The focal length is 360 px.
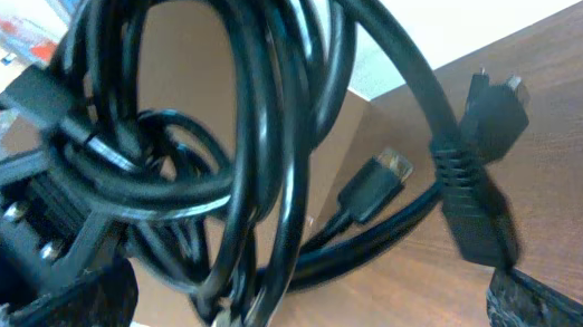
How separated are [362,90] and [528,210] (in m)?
0.74

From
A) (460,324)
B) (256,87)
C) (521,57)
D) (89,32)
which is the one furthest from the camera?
(521,57)

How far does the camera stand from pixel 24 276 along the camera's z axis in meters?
0.16

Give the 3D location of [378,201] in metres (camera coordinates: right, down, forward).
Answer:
(0.031, 0.013, 0.128)

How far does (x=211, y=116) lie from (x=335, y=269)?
36.45 inches

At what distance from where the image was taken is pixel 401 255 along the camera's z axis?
610 millimetres

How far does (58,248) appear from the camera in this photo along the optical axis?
15.5 cm

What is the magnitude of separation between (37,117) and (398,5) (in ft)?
2.29

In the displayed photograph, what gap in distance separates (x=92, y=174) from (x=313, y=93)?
0.264ft

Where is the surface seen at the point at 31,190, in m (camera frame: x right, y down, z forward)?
(-0.107, 0.011, 0.157)

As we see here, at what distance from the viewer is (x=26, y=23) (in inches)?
94.60

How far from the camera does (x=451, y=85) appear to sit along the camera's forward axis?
2.337 ft

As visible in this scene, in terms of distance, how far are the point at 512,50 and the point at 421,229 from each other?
33.9 centimetres

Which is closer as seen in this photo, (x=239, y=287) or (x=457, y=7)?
(x=239, y=287)

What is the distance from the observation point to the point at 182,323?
959 mm

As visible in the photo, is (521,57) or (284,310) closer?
(521,57)

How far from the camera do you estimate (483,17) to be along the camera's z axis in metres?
0.61

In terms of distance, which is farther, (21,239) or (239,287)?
(21,239)

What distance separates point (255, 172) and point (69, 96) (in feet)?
0.25

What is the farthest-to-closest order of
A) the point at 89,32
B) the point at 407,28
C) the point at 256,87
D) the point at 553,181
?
the point at 407,28
the point at 553,181
the point at 89,32
the point at 256,87

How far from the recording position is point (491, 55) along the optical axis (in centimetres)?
63.1

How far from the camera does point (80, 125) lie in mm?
122

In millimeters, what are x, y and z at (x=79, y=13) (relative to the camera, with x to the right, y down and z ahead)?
(-67, -48, 118)
